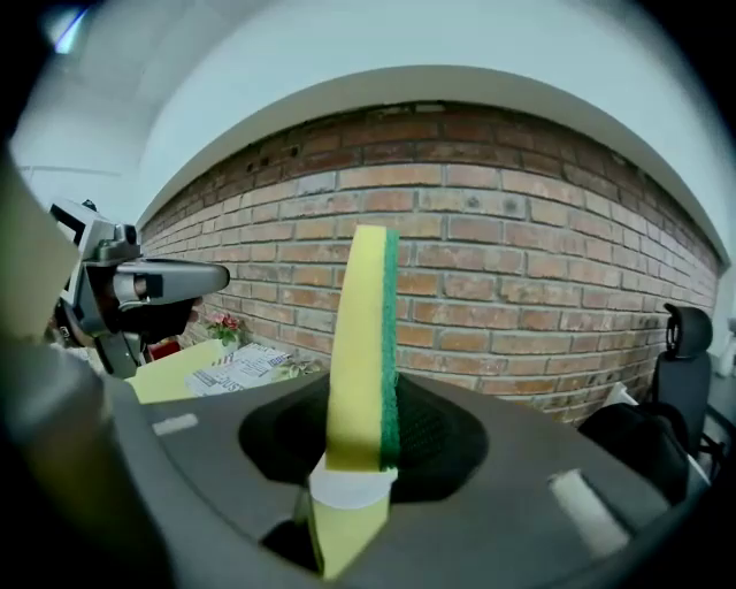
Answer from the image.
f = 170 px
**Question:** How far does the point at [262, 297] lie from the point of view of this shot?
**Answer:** 48.8 centimetres

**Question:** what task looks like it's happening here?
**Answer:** a gripper seems to be holding or moving a sponge.

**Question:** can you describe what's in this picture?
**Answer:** a fisheye view of a yellow and green sponge held upright in front of a brick wall, with another gripper-like device on the left, some flowers and printed paper on a table, and a black office chair on the right.

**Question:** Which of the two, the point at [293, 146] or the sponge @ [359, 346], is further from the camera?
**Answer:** the point at [293, 146]

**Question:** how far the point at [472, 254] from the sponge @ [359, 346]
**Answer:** 33.4 centimetres

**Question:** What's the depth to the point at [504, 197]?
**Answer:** 28.5 centimetres

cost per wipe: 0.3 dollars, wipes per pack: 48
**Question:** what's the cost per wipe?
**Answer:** 0.3 dollars

